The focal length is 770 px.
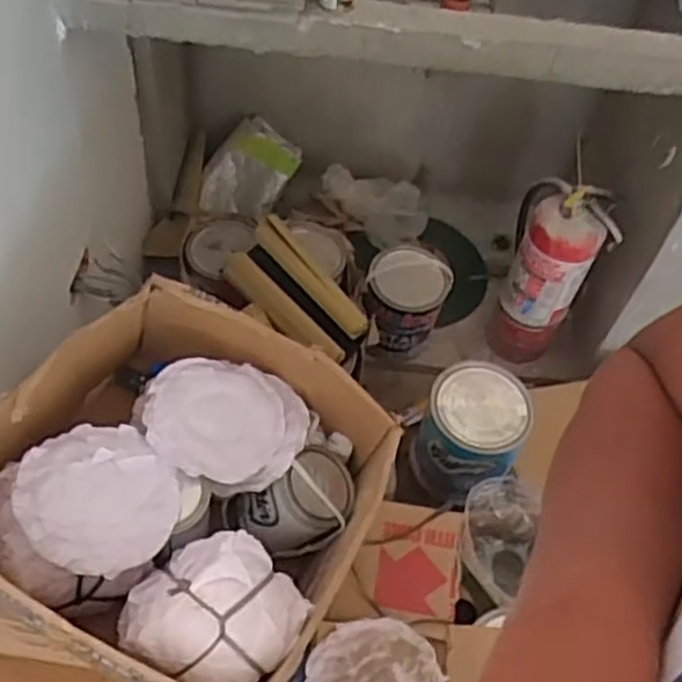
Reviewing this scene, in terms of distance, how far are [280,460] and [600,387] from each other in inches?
23.21

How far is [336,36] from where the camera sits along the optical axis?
3.375 feet

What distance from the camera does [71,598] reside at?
85.5 cm

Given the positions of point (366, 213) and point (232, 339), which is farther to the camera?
point (366, 213)

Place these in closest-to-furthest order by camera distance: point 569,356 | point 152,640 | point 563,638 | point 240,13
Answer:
point 563,638
point 152,640
point 240,13
point 569,356

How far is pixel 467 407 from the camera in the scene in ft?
4.029

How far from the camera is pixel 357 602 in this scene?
1005mm

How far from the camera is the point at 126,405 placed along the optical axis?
1096mm

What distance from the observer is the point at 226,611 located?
77.6cm

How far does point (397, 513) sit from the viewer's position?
109.1 cm

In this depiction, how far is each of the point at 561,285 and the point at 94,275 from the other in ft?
2.903

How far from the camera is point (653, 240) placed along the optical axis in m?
1.390

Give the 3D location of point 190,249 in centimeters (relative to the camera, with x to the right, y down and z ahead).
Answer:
(-30.6, -18.6, 154.8)

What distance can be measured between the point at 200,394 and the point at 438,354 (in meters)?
0.901

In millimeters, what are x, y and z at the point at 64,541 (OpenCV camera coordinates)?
(-294, 212, 815)

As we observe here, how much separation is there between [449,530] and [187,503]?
0.377 m

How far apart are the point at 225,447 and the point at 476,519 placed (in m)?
0.397

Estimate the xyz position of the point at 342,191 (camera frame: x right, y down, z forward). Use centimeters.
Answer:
(0.2, -36.7, 187.1)

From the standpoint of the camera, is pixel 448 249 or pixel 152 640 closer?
pixel 152 640

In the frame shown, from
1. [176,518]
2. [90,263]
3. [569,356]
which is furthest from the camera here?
[569,356]

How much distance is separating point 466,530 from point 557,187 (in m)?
0.753

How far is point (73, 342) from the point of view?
89.0 cm
